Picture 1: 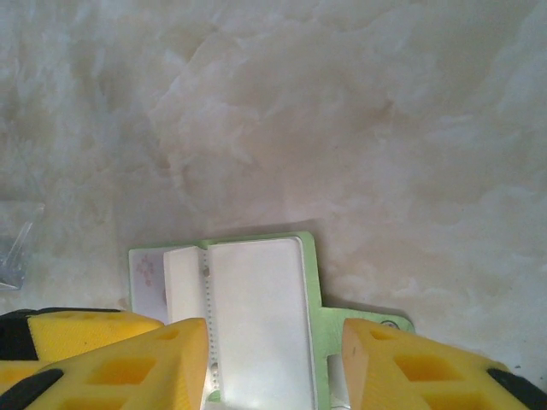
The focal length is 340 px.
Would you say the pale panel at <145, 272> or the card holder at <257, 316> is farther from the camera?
pale panel
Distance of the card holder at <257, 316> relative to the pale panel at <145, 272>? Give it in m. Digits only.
0.104
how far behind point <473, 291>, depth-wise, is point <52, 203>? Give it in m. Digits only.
0.170
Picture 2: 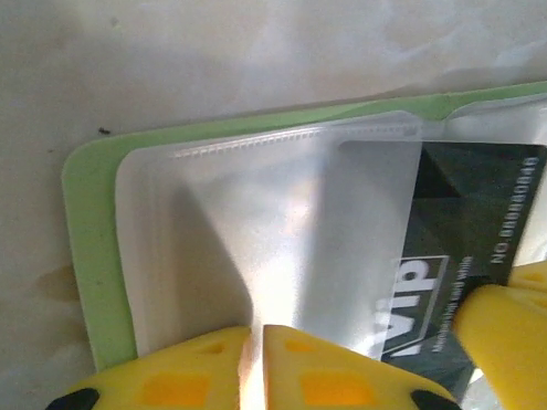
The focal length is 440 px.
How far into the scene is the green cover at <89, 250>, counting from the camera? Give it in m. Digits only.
0.067
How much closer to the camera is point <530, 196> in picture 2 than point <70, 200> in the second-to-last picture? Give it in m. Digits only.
0.201
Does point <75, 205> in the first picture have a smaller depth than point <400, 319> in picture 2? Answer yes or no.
No.
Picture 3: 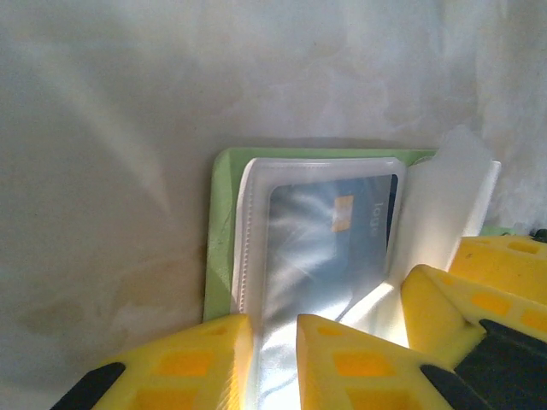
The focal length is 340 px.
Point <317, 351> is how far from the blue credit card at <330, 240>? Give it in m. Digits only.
0.040
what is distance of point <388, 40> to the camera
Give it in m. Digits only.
0.103
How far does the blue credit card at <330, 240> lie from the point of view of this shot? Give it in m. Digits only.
0.102
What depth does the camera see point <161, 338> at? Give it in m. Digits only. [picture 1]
0.078
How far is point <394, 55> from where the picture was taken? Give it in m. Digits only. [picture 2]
0.087
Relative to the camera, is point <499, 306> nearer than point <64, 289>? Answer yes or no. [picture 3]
No.
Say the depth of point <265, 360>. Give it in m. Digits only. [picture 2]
0.074
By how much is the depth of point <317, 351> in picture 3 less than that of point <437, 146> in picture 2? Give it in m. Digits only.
0.023
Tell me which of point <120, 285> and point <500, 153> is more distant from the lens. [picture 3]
point <500, 153>
